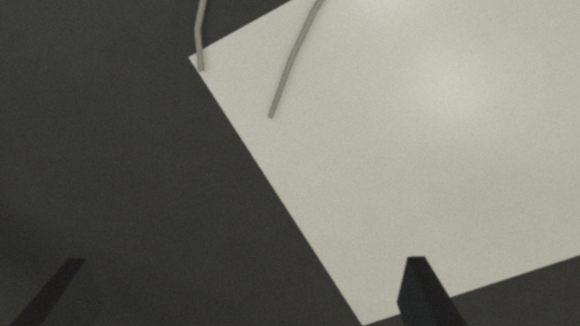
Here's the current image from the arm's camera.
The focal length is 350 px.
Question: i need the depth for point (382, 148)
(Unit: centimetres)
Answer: 32.3

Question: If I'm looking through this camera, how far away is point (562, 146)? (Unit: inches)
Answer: 12.8

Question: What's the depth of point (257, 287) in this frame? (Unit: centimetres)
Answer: 41.5

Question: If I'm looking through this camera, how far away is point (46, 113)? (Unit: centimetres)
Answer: 30.0

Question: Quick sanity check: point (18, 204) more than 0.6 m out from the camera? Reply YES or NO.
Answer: NO

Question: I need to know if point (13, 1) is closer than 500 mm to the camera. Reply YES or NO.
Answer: YES

